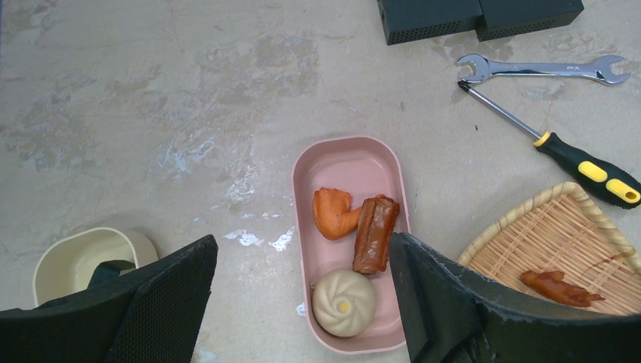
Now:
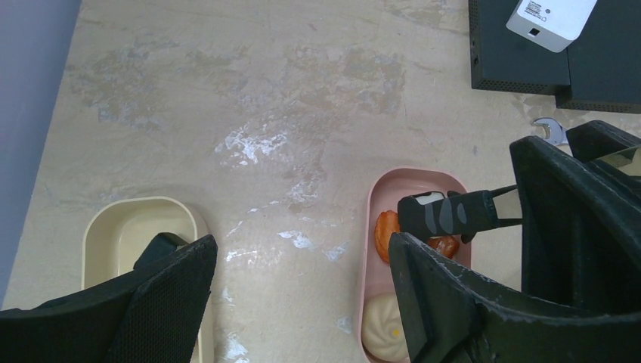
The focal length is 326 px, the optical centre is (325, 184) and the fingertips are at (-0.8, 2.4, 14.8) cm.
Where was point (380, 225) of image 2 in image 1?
[316, 205]
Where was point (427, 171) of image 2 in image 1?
[347, 139]
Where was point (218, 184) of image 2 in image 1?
[158, 203]
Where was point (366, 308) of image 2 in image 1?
[315, 288]
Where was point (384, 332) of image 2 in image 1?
[332, 308]
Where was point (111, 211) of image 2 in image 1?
[56, 252]
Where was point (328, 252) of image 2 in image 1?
[275, 243]
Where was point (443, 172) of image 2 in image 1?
[365, 137]
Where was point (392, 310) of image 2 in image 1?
[338, 285]
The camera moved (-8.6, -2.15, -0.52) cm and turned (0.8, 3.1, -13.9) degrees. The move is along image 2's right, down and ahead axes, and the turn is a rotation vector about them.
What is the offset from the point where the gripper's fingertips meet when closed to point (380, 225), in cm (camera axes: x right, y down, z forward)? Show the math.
In image 1: (316, 205)
Lens distortion: small
Corrected for the turn = (316, 205) rotated by (-0.8, -3.1, 13.9) degrees = (293, 205)
Parallax in x = 293 - 380 = -87 px
Pixels from centre = 293 - 325 = -32 px
Depth = (focal length * move right - pixels from centre * move ahead) / parallax = (326 * (-8.6) - (-32) * (-0.52)) / (-87) = (-2803.6 - 16.64) / (-87) = -2820.24 / (-87) = 32.4 cm
Right of the camera = (x - centre x) * depth / focal length = (380 - 325) * 32.4 / 326 = 5.5 cm
Down from the camera = (y - centre y) * depth / focal length = (225 - 184) * 32.4 / 326 = 4.1 cm
Offset = (right, down, depth) - fingertips = (5.5, 4.1, 32.4) - (-0.8, 2.4, 14.8) = (6.3, 1.7, 17.6) cm
Between the fingers? no
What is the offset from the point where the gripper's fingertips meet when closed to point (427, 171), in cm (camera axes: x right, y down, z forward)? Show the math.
In image 1: (347, 139)
Lens distortion: small
Corrected for the turn = (347, 139) rotated by (-0.8, -3.1, 13.9) degrees = (339, 148)
Parallax in x = 339 - 427 = -88 px
Pixels from centre = 339 - 325 = 14 px
Depth = (focal length * move right - pixels from centre * move ahead) / parallax = (326 * (-8.6) - 14 * (-0.52)) / (-88) = (-2803.6 - (-7.28)) / (-88) = -2796.32 / (-88) = 31.8 cm
Right of the camera = (x - centre x) * depth / focal length = (427 - 325) * 31.8 / 326 = 9.9 cm
Down from the camera = (y - centre y) * depth / focal length = (171 - 184) * 31.8 / 326 = -1.3 cm
Offset = (right, down, depth) - fingertips = (9.9, -1.3, 31.8) - (-0.8, 2.4, 14.8) = (10.7, -3.7, 17.0) cm
Between the fingers? no
